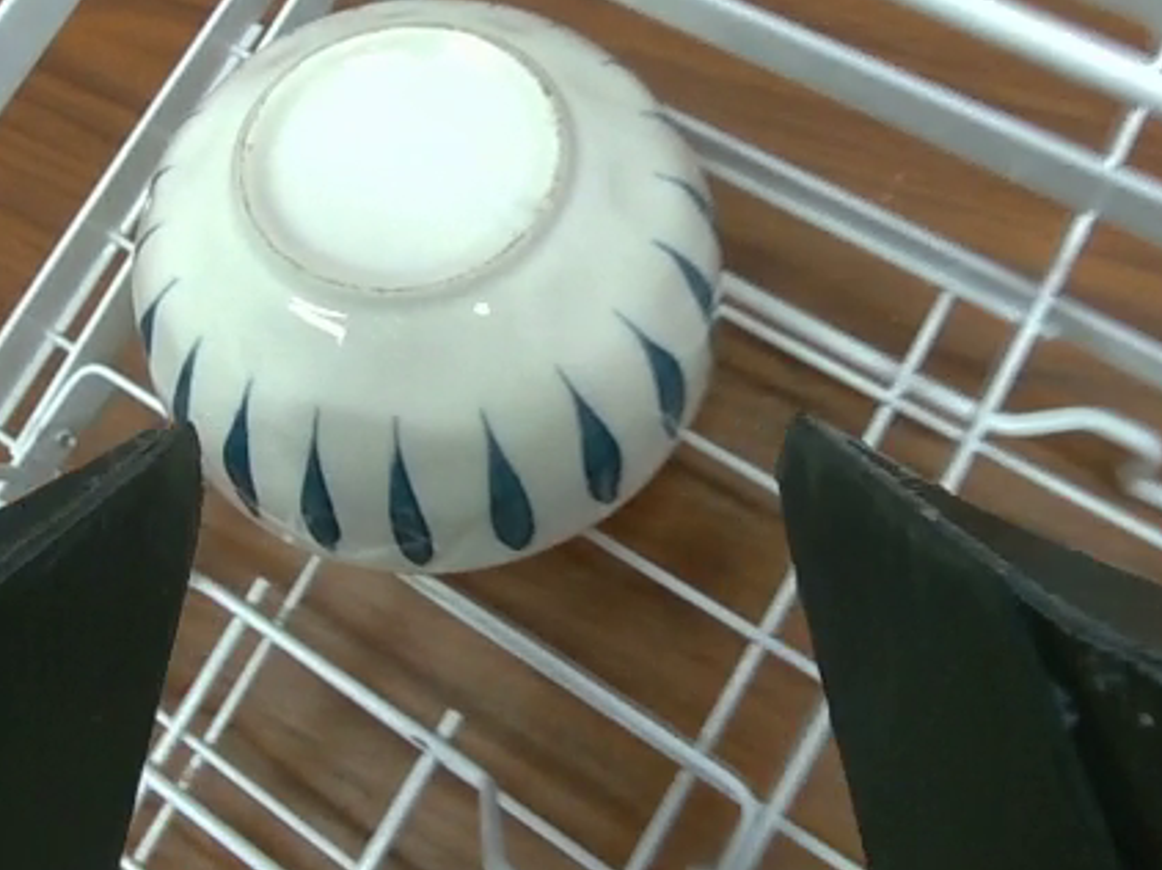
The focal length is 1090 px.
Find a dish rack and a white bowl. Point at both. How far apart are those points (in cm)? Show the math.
Dish rack: pixel (1036, 158), depth ≈ 15.7 cm
White bowl: pixel (430, 254), depth ≈ 16.6 cm
Gap across the image ≈ 9.0 cm
Depth gap = 16.6 − 15.7 = 0.9 cm
Straight-line distance = √(gap across the image² + depth gap²) = √(9.0² + 0.9²) = 9.0 cm
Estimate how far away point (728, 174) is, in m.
0.230
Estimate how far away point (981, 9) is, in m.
0.127
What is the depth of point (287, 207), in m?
0.171
